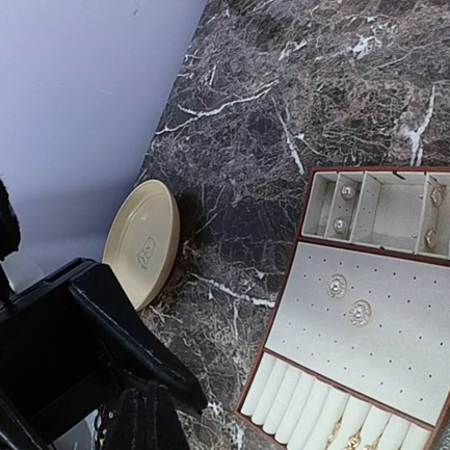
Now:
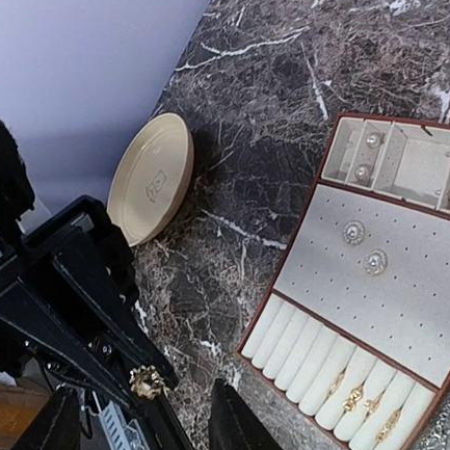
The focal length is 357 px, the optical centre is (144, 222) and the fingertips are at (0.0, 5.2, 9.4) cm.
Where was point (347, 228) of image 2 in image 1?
[330, 282]
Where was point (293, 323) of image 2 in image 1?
[287, 380]
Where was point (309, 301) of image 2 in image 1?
[300, 357]
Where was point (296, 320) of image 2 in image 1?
[290, 376]
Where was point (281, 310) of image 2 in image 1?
[274, 367]
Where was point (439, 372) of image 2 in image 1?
[432, 411]
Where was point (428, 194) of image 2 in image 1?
[406, 238]
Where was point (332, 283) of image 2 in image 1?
[320, 337]
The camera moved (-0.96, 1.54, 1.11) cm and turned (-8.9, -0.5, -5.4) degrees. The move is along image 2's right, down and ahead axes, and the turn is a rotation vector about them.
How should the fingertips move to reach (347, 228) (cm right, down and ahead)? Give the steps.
Same point in image 1: (330, 282)
Lens distortion: too large to triangulate
Depth ≈ 21.3 cm
Right of the camera ≈ 13.7 cm
Down from the camera ≈ 0.4 cm
From the fingertips = (right, down, depth) - fingertips = (13.7, 0.4, 21.3) - (0.0, 5.2, 9.4) = (13.7, -4.8, 11.9) cm
If I closed now, would that point be between the fingertips? no
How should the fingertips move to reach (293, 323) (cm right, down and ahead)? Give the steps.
Same point in image 1: (287, 380)
Lens distortion: too large to triangulate
Depth ≈ 23.4 cm
Right of the camera ≈ 10.7 cm
Down from the camera ≈ 7.3 cm
From the fingertips = (right, down, depth) - fingertips = (10.7, 7.3, 23.4) - (0.0, 5.2, 9.4) = (10.7, 2.1, 14.0) cm
If I closed now, would that point be between the fingertips? no
